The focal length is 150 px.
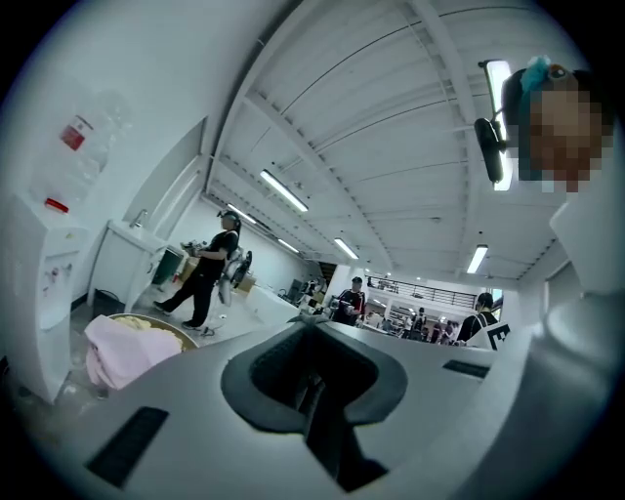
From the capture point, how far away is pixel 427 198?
5.885 feet

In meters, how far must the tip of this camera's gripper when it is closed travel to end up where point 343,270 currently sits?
4.76

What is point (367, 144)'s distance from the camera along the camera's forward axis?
60.18 inches

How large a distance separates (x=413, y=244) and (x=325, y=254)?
2761 millimetres

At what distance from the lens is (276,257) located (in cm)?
509.5

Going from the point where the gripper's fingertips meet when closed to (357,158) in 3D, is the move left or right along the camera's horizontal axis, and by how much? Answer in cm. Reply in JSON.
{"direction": "right", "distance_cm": 67.4}

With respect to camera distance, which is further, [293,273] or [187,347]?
[293,273]

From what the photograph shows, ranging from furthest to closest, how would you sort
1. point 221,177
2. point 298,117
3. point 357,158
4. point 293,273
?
point 293,273 > point 221,177 > point 357,158 > point 298,117

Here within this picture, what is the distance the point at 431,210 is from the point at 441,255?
1.56 meters

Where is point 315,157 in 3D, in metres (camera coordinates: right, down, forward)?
(0.108, -1.380, 1.972)

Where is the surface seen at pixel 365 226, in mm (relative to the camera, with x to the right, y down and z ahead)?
(1211, -522, 2987)

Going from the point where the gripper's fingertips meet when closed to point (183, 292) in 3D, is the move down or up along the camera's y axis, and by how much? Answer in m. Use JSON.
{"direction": "down", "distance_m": 0.440}

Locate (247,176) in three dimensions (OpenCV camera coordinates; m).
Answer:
(-1.433, -1.749, 3.104)

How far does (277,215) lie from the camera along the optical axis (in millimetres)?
4558

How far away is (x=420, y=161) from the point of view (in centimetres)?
138.0

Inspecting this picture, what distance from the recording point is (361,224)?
2.95 meters

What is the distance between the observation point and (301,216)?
13.495 ft

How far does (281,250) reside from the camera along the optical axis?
5173mm

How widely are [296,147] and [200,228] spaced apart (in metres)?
4.31

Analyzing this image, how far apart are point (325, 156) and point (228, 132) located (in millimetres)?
1693

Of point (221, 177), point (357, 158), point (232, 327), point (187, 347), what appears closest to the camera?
point (187, 347)

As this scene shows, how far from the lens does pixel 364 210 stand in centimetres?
276.1

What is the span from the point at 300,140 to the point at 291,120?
294 millimetres

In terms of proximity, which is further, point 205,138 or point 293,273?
point 293,273

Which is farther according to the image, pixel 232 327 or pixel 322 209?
pixel 322 209

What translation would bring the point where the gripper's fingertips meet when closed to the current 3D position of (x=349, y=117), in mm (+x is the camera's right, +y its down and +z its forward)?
(453, -1571, 1199)

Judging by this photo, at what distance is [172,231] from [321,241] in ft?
14.83
